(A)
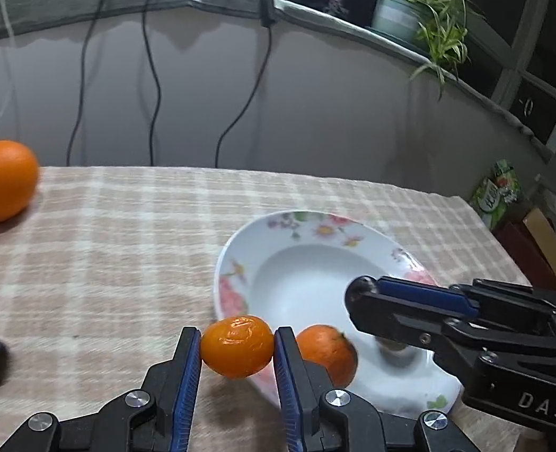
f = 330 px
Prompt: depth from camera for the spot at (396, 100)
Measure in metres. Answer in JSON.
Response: {"estimate_m": 0.560}

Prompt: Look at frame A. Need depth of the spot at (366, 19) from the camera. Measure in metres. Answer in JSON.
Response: {"estimate_m": 1.069}

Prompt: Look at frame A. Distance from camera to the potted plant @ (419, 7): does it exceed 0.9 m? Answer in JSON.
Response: {"estimate": false}

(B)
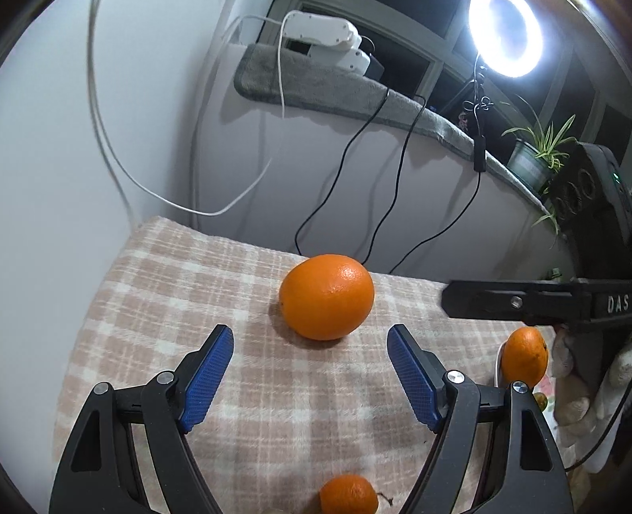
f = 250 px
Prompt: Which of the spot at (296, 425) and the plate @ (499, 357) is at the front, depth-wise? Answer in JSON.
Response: {"estimate": "spot at (296, 425)"}

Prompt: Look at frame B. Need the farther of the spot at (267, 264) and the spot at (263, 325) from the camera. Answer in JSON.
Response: {"estimate": "spot at (267, 264)"}

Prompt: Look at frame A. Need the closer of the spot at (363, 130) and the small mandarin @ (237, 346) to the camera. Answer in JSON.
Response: {"estimate": "small mandarin @ (237, 346)"}

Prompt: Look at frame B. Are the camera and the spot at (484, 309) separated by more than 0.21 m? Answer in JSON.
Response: {"estimate": false}

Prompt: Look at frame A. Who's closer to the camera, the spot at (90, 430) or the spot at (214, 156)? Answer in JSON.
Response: {"estimate": "spot at (90, 430)"}

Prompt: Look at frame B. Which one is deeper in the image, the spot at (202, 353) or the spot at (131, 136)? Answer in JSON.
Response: {"estimate": "spot at (131, 136)"}

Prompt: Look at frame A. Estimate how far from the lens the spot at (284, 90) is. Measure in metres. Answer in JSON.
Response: {"estimate_m": 0.487}

